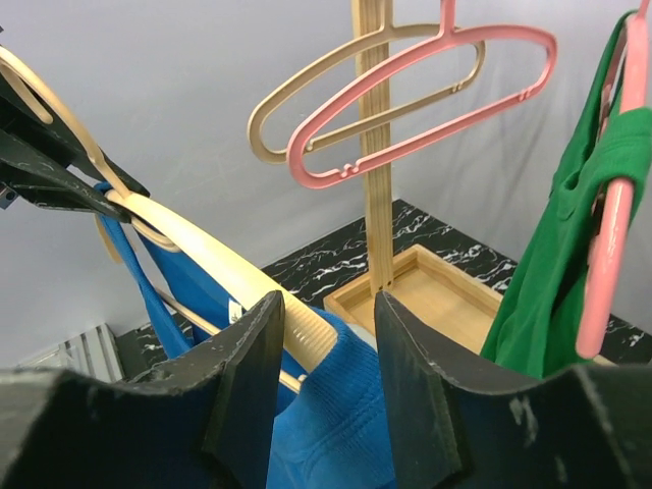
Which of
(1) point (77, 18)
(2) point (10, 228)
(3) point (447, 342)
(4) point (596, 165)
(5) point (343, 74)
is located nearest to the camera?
(3) point (447, 342)

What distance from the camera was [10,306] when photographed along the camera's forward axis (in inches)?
27.65

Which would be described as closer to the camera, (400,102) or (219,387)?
(219,387)

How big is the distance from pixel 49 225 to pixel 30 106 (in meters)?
0.541

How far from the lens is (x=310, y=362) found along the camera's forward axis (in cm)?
14.3

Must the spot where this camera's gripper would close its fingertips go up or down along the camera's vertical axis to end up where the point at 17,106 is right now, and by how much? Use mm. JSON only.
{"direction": "up", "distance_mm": 103}

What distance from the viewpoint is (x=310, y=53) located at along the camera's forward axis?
796 millimetres

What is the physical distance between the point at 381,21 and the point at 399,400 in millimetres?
500

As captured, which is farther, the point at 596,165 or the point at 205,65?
the point at 205,65

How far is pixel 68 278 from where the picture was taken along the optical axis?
0.736 metres

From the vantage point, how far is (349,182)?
101.6cm

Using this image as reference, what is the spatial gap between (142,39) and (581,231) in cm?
67.8

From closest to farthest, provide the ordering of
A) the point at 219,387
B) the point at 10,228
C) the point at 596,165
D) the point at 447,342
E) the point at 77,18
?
the point at 219,387, the point at 447,342, the point at 596,165, the point at 77,18, the point at 10,228

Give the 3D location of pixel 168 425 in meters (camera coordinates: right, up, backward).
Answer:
(-0.020, -0.022, -0.050)

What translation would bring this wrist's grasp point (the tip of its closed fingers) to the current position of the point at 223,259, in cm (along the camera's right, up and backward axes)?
(-4.6, 1.5, -2.9)

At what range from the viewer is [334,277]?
2.766 ft

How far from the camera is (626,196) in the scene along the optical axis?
0.204 meters

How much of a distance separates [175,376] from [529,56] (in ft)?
2.319

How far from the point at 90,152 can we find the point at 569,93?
24.84 inches

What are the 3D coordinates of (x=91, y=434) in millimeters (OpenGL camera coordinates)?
(-23, -18, -38)

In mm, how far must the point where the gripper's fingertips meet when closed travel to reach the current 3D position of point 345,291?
589

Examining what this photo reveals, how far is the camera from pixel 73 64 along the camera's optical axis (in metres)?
0.597

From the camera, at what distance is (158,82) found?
0.670 meters

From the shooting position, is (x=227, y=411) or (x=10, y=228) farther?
(x=10, y=228)

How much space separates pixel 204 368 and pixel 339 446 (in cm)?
8.1

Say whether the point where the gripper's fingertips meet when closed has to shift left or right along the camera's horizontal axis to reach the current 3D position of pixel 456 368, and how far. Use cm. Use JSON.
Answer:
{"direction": "right", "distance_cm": 2.6}

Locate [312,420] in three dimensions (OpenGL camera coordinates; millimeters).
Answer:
(-6, -62, -145)
